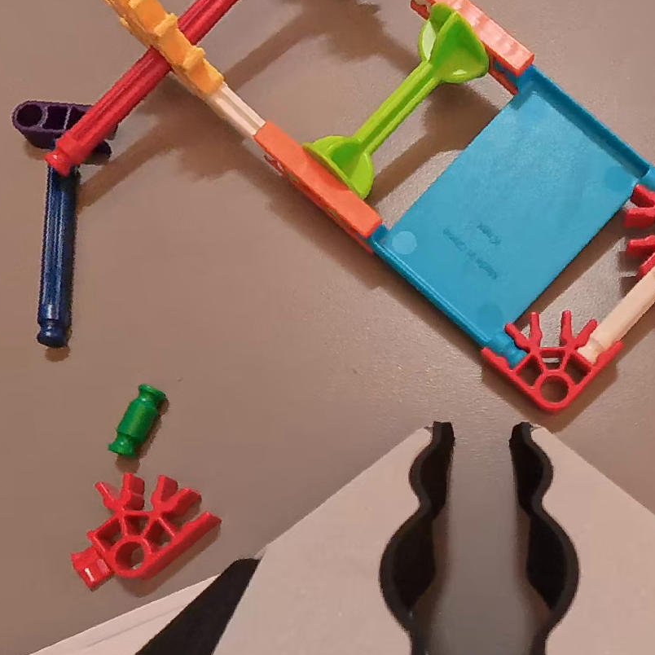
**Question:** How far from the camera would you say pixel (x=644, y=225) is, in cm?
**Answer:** 15.4

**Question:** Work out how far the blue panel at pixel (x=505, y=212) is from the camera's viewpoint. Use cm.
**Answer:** 16.6

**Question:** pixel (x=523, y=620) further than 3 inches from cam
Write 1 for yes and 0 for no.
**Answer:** 1

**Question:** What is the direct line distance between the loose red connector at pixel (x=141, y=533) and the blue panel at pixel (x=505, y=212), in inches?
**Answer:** 4.5

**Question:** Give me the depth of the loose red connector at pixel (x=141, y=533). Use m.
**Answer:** 0.154

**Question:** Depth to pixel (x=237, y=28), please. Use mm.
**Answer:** 218

